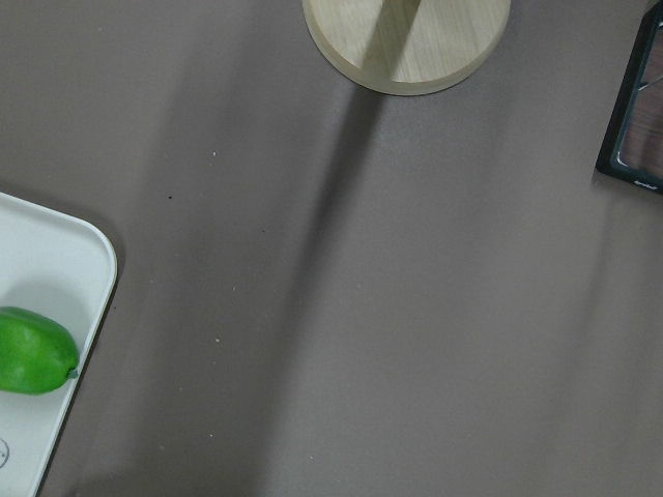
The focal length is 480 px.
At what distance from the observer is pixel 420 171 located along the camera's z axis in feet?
1.122

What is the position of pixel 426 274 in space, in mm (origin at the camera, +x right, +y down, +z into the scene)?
(66, 20, 337)

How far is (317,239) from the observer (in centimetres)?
33.8

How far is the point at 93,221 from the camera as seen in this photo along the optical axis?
33.6 centimetres

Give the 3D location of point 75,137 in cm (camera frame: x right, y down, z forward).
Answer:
(-18.3, -7.8, 34.0)

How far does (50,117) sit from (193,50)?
0.368 ft

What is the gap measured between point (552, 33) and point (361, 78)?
0.146 meters

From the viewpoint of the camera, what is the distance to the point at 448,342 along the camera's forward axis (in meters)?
0.334

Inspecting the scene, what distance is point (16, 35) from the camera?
34.4 cm

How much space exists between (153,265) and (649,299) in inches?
13.78

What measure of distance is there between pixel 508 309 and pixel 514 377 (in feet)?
0.156

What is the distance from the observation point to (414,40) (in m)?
0.338

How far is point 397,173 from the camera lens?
342 mm

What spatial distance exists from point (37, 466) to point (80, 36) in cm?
30.1

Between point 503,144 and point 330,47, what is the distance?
142 millimetres

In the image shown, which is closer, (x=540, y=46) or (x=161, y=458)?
(x=161, y=458)

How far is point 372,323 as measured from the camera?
334mm

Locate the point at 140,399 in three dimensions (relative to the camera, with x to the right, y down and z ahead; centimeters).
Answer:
(-13.2, 10.5, 32.9)

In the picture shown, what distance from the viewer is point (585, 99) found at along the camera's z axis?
0.348m
